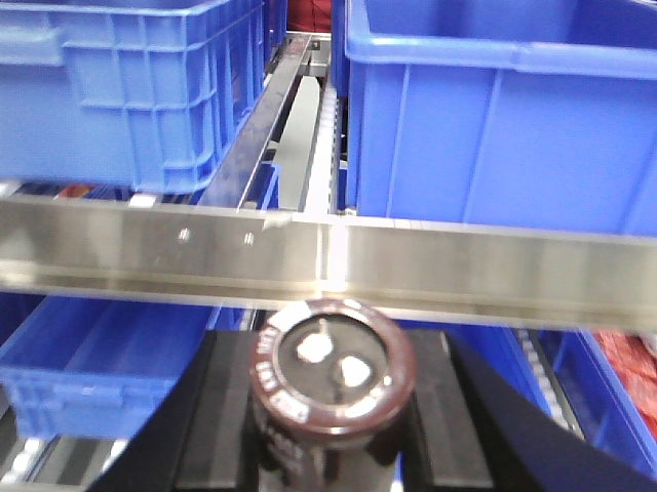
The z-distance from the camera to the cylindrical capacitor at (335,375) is eighty-six millimetres.
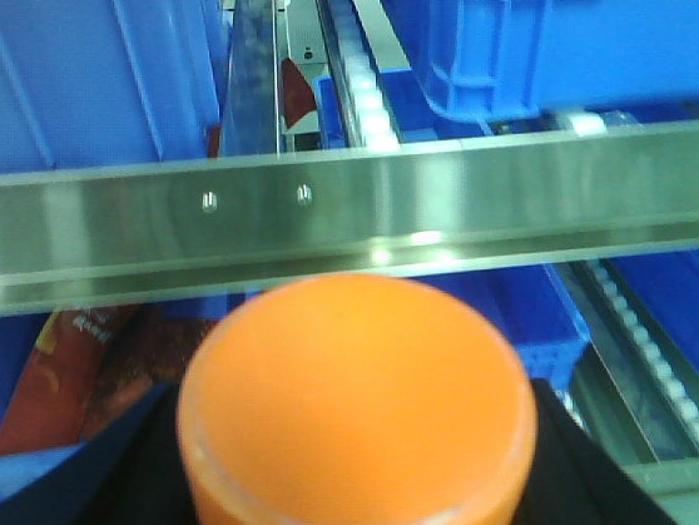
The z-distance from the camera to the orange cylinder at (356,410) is seventy-nine millimetres.
